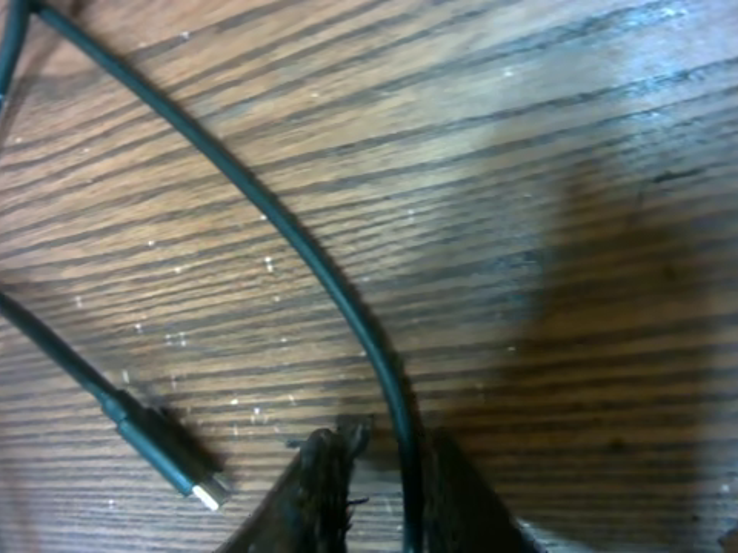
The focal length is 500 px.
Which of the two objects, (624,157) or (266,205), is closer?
(624,157)

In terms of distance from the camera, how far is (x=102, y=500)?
5.42 inches

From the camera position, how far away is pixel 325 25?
94 mm

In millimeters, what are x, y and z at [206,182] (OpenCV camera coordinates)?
(-35, -20, 109)

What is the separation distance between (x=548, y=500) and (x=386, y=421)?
0.033m

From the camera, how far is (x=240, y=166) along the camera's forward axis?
105 mm

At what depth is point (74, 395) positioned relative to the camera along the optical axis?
13.6 cm

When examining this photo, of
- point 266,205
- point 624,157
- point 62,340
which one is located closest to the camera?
point 624,157

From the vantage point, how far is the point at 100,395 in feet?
0.393

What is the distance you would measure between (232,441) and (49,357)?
60 mm

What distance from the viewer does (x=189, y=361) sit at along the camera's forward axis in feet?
0.388

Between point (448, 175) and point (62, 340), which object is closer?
point (448, 175)

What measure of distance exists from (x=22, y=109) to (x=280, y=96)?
7.5cm

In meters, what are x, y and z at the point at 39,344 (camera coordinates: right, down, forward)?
(-0.084, 0.017, 0.130)

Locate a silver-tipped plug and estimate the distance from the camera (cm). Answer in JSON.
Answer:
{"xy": [176, 463], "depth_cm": 11.2}

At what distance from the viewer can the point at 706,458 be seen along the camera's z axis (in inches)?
3.11

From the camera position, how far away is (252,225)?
4.18 inches
